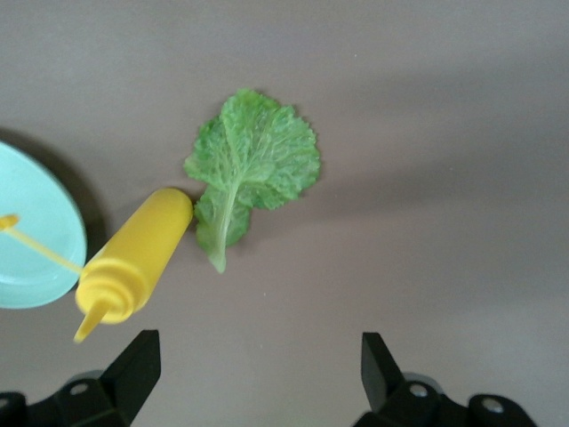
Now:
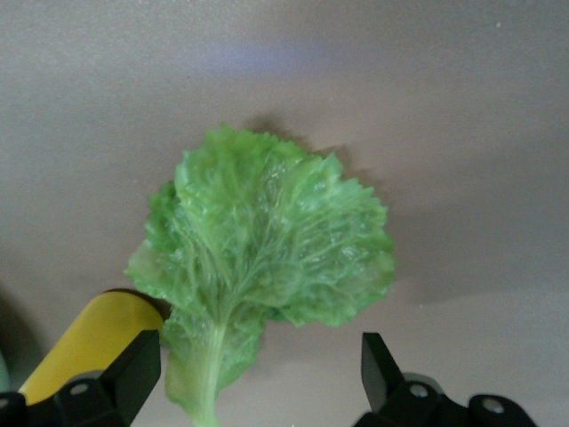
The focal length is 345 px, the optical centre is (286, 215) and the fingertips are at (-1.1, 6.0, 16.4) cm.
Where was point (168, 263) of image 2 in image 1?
[204, 165]
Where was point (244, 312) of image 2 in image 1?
[243, 193]
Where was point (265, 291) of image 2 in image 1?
[256, 174]
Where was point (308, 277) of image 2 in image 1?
[277, 168]
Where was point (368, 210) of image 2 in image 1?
[306, 135]
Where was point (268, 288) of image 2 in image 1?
[258, 172]
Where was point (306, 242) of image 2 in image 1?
[277, 150]
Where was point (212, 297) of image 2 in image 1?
[229, 180]
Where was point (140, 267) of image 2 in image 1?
[191, 165]
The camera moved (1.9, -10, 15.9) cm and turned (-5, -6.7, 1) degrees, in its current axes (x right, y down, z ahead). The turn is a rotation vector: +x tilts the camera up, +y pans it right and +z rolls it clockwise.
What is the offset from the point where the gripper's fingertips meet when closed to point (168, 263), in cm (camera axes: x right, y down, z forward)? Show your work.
Match in image 1: (204, 165)
Lens distortion: small
With the camera's turn undone = (204, 165) rotated by (5, 6.7, -1) degrees = (244, 136)
Disparity in y = 136 - 263 = -127 px
Pixels from centre = 136 - 215 = -79 px
Depth = (focal length * move down - pixels from centre * move ahead) / disparity = (345 * (-10) - (-79) * 15.9) / (-127) = (-3450 - (-1256.1)) / (-127) = -2193.9 / (-127) = 17.3 cm
Right of the camera = (x - centre x) * depth / focal length = (168 - 286) * 17.3 / 345 = -5.9 cm
Down from the camera = (y - centre y) * depth / focal length = (263 - 215) * 17.3 / 345 = 2.4 cm
Offset = (right, down, depth) - fingertips = (-5.9, 2.4, 17.3) - (-1.1, 6.0, 16.4) = (-4.8, -3.6, 0.9) cm
Between the fingers? no
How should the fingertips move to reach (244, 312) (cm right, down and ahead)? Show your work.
Match in image 1: (243, 193)
Lens distortion: small
With the camera's turn undone = (243, 193) rotated by (5, 6.7, -1) degrees = (283, 163)
Disparity in y = 163 - 312 = -149 px
Pixels from centre = 163 - 215 = -52 px
Depth = (focal length * move down - pixels from centre * move ahead) / disparity = (345 * (-10) - (-52) * 15.9) / (-149) = (-3450 - (-826.8)) / (-149) = -2623.2 / (-149) = 17.6 cm
Right of the camera = (x - centre x) * depth / focal length = (244 - 286) * 17.6 / 345 = -2.1 cm
Down from the camera = (y - centre y) * depth / focal length = (312 - 215) * 17.6 / 345 = 4.9 cm
Offset = (right, down, depth) - fingertips = (-2.1, 4.9, 17.6) - (-1.1, 6.0, 16.4) = (-1.0, -1.1, 1.2) cm
Between the fingers? maybe
